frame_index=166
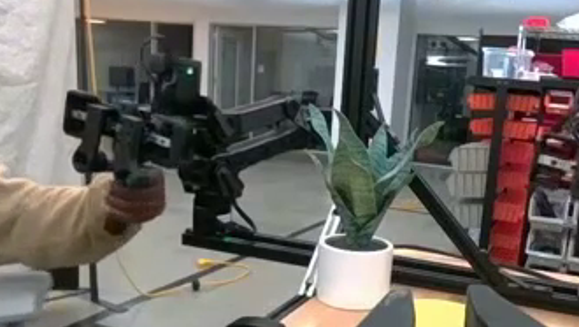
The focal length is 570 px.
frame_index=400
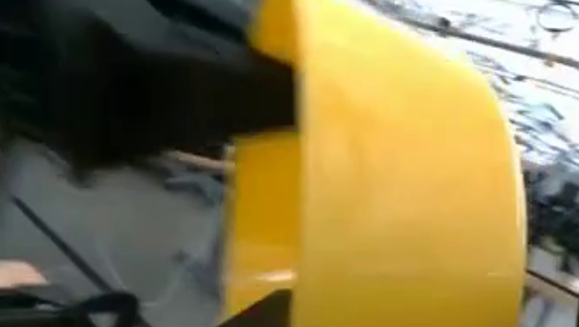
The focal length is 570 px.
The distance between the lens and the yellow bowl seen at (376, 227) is nine centimetres.
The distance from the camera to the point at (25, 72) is fifteen centimetres.
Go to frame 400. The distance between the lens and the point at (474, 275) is ten centimetres.
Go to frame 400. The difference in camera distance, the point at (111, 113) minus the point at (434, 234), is seven centimetres.
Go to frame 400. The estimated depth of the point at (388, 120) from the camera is ten centimetres.
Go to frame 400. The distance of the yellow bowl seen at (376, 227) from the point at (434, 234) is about one centimetre.
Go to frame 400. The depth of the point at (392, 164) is ten centimetres.
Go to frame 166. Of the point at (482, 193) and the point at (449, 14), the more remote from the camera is the point at (449, 14).
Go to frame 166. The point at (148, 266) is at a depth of three hundred forty-four centimetres.
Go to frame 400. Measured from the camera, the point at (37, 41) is fifteen centimetres away.
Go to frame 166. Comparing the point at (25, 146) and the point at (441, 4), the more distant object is the point at (441, 4).
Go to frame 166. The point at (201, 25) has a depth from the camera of five hundred fifty-seven centimetres.
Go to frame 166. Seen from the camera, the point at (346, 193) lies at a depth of sixty-nine centimetres.
